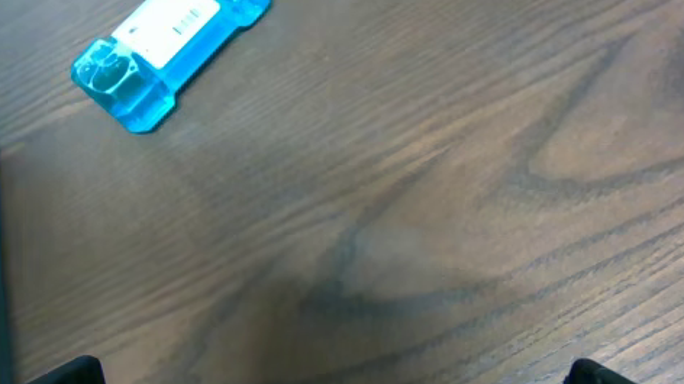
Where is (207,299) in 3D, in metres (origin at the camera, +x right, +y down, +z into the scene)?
(-0.070, 0.056, 0.241)

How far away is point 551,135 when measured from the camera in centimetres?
24.0

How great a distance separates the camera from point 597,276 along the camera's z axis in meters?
0.21

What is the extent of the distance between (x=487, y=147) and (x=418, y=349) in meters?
0.11

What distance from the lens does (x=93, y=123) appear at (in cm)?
31.4

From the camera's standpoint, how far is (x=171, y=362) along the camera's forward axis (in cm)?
22.9

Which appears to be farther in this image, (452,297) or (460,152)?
(460,152)

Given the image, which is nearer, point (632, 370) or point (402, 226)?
point (632, 370)

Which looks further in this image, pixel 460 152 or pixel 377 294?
pixel 460 152

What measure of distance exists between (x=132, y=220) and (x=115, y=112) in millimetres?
66

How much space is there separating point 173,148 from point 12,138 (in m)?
0.13

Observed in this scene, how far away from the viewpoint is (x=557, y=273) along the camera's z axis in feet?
0.69

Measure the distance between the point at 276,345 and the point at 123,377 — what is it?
0.271 feet

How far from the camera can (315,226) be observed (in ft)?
0.81

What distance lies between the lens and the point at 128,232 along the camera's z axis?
269 millimetres

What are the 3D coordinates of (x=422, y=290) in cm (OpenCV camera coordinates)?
(3.8, 4.6, 22.0)

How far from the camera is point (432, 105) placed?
264 mm

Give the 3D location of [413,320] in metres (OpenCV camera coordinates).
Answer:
(0.033, 0.059, 0.214)

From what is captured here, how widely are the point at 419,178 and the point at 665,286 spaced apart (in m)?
0.12

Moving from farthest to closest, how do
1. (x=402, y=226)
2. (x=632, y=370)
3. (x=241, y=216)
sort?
1. (x=241, y=216)
2. (x=402, y=226)
3. (x=632, y=370)

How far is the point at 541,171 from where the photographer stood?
0.765 ft

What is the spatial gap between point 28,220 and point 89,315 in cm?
8.6

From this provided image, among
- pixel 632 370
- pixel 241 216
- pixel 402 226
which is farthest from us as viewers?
pixel 241 216
